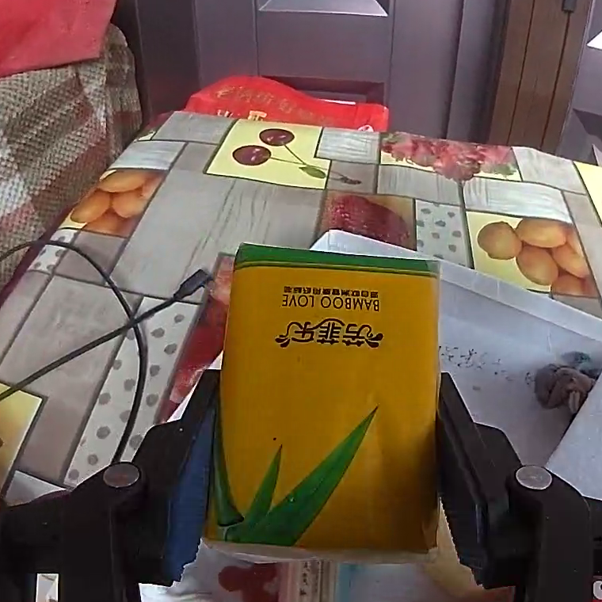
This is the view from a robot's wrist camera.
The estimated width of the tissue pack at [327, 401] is 4.6 centimeters.
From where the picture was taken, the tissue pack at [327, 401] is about 9.8 centimeters away.
